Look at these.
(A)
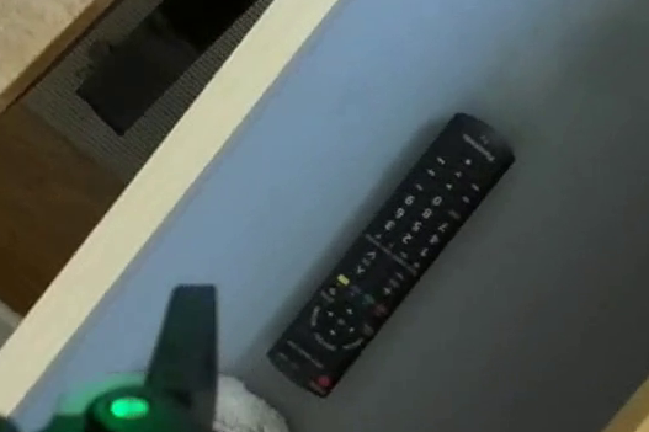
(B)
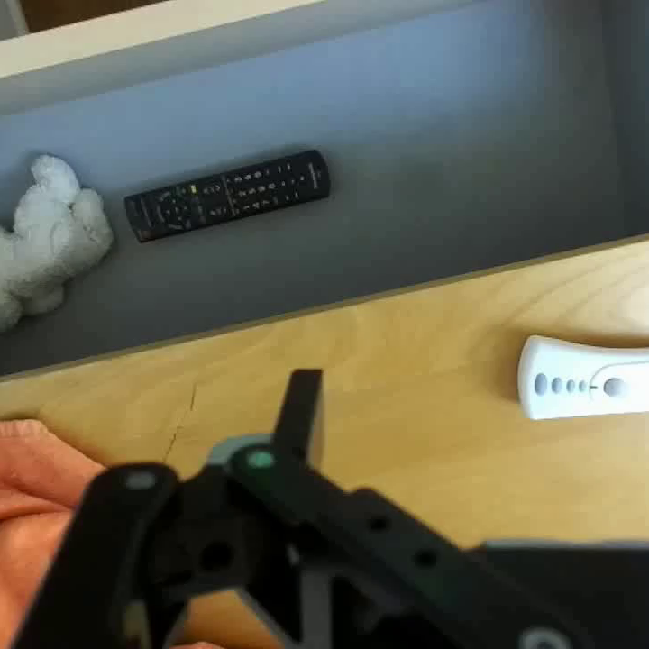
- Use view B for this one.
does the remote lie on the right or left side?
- Left.
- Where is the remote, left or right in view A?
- Right.
